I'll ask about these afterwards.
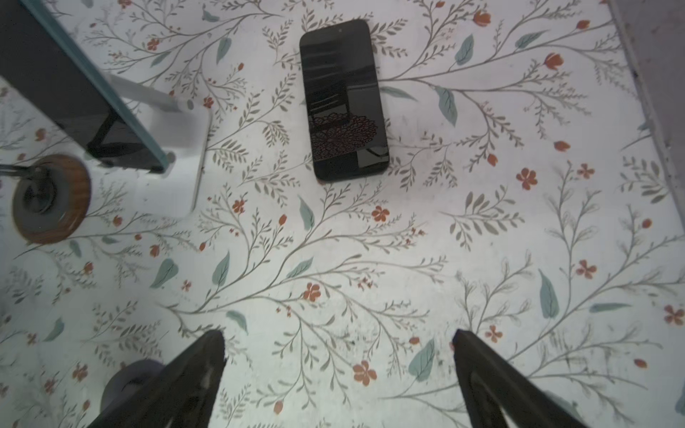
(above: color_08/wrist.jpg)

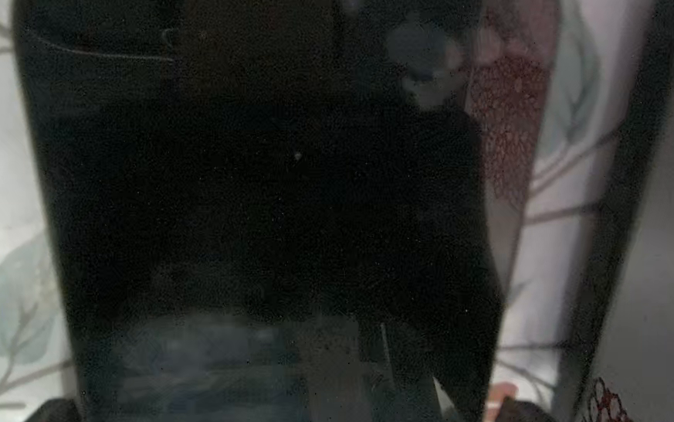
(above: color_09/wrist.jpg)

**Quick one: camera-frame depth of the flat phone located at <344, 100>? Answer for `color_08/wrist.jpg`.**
9.0 inches

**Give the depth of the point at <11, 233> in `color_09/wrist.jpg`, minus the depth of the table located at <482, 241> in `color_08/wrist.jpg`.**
-4.8 inches

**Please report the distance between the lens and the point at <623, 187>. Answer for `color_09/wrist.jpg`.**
3.6 inches

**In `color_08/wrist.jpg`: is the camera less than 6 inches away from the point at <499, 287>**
No

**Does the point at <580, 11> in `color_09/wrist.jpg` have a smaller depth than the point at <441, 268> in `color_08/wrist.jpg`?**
Yes

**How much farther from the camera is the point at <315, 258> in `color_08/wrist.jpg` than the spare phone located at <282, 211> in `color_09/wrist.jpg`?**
5.7 inches

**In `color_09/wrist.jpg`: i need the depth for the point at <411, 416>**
3.9 inches

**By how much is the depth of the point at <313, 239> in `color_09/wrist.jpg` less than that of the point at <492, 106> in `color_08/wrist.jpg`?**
5.5 inches

